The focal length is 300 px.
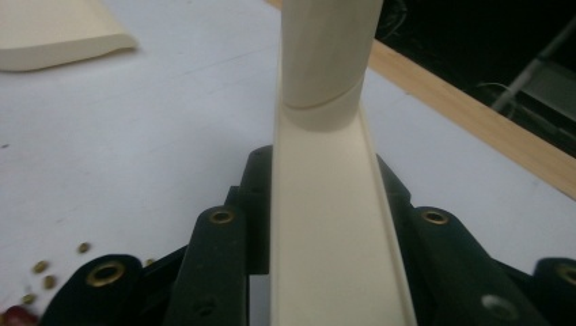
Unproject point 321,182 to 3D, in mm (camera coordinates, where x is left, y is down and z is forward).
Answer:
(-9, 6, 82)

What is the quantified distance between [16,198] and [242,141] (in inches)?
4.75

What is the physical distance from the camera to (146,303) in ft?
0.203

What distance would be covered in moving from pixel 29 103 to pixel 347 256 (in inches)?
8.72

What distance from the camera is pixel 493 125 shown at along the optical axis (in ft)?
0.956

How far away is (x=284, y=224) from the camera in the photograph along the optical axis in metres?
0.075

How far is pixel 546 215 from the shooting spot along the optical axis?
0.659 ft

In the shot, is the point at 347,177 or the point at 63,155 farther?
the point at 63,155

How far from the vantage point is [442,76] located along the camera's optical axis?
1559mm

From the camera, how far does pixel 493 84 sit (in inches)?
51.58

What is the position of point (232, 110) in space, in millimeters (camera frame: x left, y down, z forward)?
(40, -38, 215)

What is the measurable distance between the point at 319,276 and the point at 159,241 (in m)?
0.105

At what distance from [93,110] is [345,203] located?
0.188m

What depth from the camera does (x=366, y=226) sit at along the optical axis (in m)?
0.074

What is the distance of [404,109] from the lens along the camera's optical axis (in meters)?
0.252

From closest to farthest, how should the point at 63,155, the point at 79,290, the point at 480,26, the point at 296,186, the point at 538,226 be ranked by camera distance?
the point at 79,290
the point at 296,186
the point at 63,155
the point at 538,226
the point at 480,26
